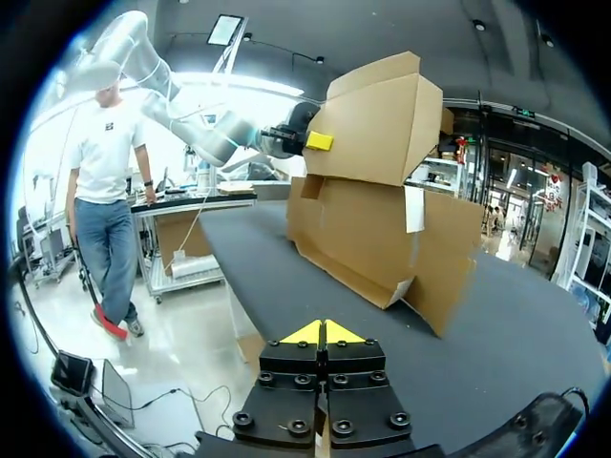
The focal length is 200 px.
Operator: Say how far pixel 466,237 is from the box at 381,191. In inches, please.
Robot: Roughly 4.9 inches.
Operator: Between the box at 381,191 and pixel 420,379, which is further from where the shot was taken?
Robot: The box at 381,191 is further.
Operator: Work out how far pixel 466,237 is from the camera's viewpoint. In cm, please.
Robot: That's 15.4 centimeters.
